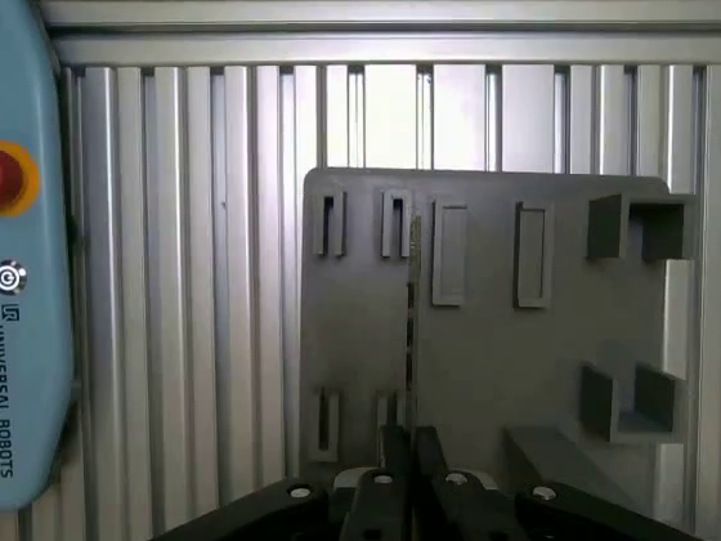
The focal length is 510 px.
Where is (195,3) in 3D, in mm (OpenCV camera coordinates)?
(-95, -153, 292)

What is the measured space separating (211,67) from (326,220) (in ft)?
0.38

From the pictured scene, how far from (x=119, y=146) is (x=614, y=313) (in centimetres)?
30.1

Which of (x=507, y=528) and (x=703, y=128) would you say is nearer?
(x=507, y=528)

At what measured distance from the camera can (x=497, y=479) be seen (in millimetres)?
289

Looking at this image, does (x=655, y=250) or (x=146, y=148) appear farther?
(x=146, y=148)

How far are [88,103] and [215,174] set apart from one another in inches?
3.30

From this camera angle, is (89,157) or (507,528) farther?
(89,157)

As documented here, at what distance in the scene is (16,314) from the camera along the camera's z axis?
25.8cm

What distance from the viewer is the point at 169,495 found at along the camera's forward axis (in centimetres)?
29.6

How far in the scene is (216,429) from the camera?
0.969ft

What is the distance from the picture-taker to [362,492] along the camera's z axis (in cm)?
10.1

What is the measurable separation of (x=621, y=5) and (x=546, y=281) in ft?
0.54

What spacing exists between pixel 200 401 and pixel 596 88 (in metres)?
0.29

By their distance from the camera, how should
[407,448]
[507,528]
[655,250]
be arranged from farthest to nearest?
1. [655,250]
2. [407,448]
3. [507,528]

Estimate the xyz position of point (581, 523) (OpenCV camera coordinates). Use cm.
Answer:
(4.0, 4.6, 9.0)

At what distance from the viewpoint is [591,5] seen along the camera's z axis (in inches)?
11.34

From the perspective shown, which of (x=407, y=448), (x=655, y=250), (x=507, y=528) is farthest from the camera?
(x=655, y=250)

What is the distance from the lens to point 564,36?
11.48 inches

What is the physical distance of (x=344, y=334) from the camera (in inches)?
11.34

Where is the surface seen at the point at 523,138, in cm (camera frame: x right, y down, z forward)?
(9.4, -7.6, 29.1)

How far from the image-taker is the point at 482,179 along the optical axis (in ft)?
0.93

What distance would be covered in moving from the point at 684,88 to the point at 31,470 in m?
0.42
